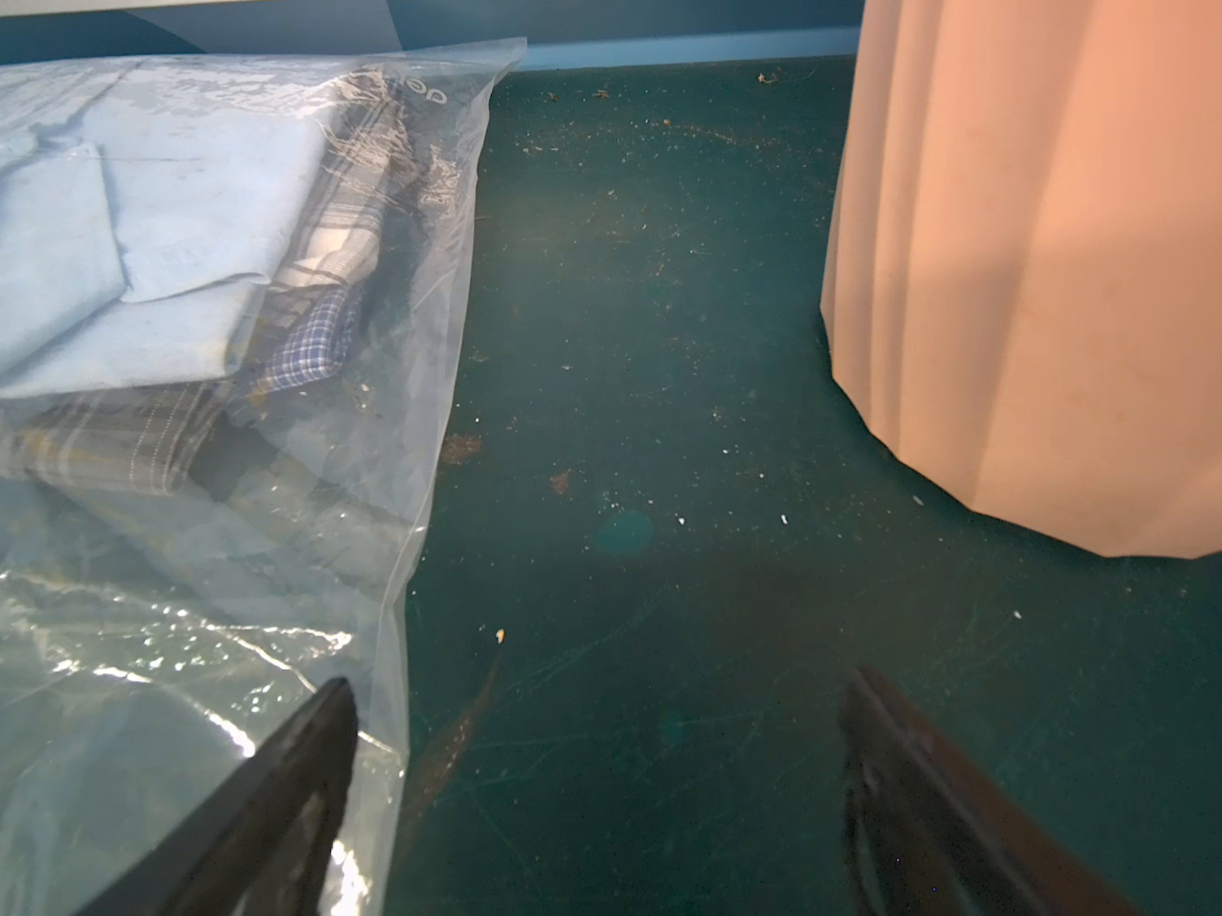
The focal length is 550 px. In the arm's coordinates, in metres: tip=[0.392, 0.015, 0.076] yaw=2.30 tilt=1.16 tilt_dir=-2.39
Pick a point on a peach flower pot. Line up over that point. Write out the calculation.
Peach flower pot: pixel (1100, 237)
Going straight down, the gripper lands at: (604, 793)
Error right in the image ≈ 0.104 m
Error up in the image ≈ 0.077 m
Image right, in the arm's axes = (cos(yaw), sin(yaw)) = (cos(2.30), sin(2.30)) = (-0.666, 0.746)
Image up, in the arm's axes = (-sin(yaw), cos(yaw)) = (-0.746, -0.666)
Move = error right * image right + error up * image up = 0.104 * (-0.666, 0.746) + 0.077 * (-0.746, -0.666) = (-0.127, 0.026) m
Goal = tip + move = (0.392, 0.015) + (-0.127, 0.026) = (0.265, 0.041) m
Distance to move = sqrt((-0.127)^2 + 0.026^2) = 0.130 m
Lined up before the move (within 0.02 m)? 0.130 >= 0.02, so no
